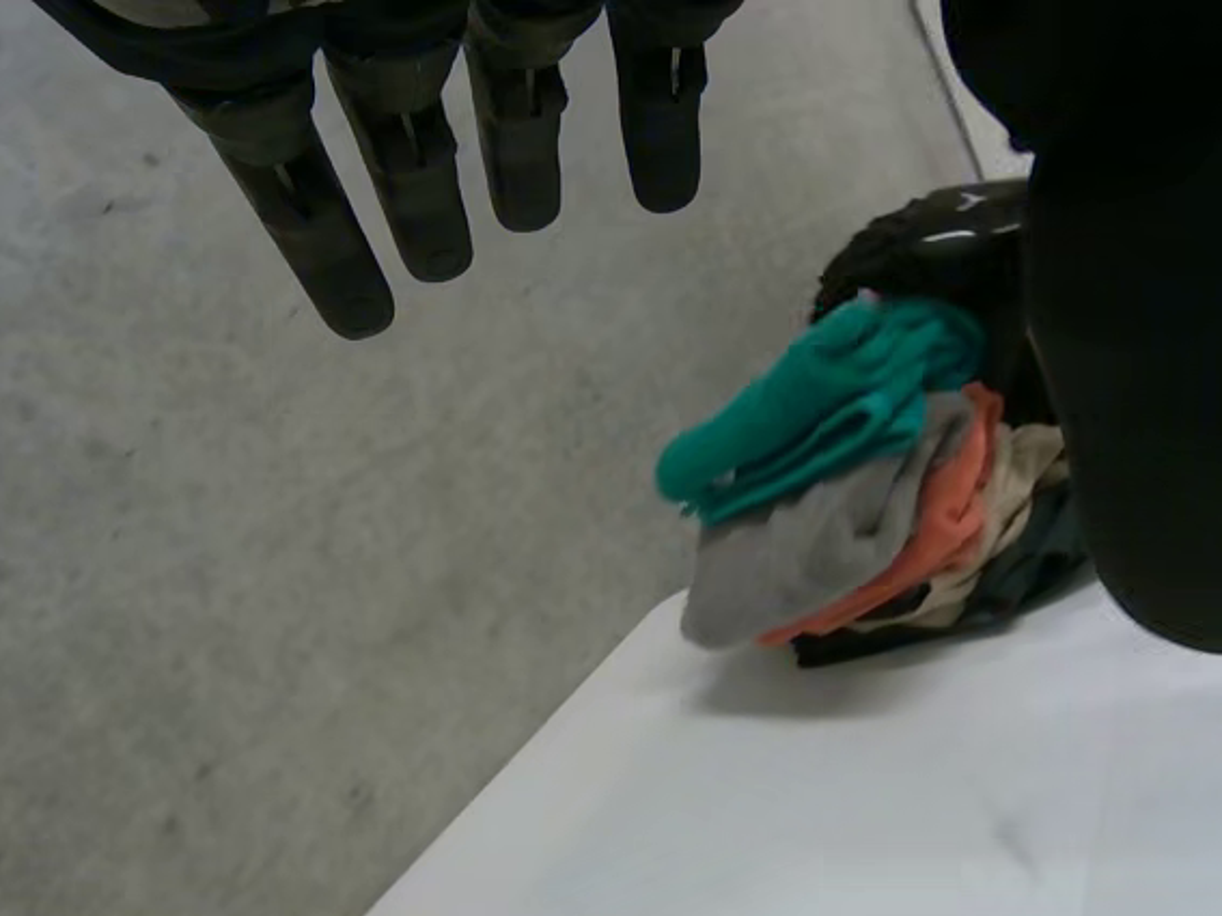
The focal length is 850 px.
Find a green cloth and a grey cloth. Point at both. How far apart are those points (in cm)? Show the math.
Green cloth: at (841, 399), depth: about 53.7 cm
Grey cloth: at (787, 559), depth: about 56.1 cm
Gap across the image: about 10.7 cm
Depth gap = 56.1 - 53.7 = 2.4 cm
Straight-line distance = sqrt(gap across the image^2 + depth gap^2) = sqrt(10.7^2 + 2.4^2) = 11.0 cm
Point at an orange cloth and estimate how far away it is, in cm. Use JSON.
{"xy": [947, 537], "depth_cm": 53.9}
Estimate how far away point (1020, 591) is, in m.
0.572
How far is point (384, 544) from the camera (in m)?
0.760
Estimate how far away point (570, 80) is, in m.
1.116
